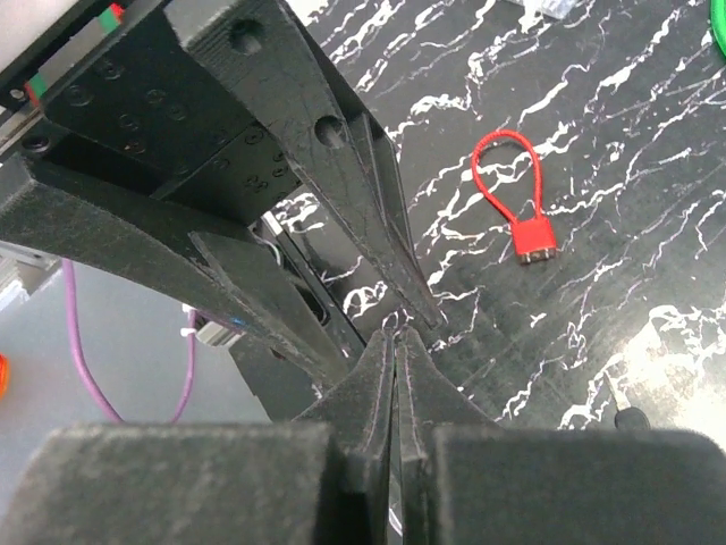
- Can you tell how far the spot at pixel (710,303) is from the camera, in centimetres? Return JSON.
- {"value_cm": 35.5}
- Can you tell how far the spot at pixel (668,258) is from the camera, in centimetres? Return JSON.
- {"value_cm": 37.8}
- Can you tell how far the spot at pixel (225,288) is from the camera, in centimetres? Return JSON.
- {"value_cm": 15.7}
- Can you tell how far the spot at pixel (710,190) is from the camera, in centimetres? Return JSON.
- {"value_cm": 38.0}
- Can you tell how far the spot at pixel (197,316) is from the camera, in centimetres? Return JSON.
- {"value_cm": 56.7}
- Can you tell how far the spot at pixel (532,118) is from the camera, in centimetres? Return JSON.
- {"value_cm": 47.0}
